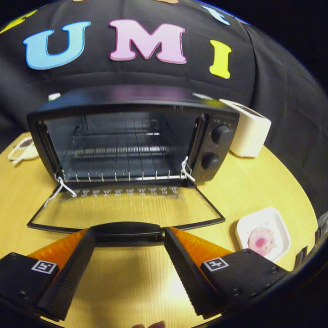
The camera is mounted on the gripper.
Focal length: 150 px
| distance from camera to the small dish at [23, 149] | 34.7 centimetres |
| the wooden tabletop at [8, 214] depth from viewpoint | 17.5 centimetres |
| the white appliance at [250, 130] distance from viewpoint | 41.2 centimetres |
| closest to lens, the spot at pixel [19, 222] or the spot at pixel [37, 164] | the spot at pixel [19, 222] |
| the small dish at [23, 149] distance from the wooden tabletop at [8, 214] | 29.8 centimetres |
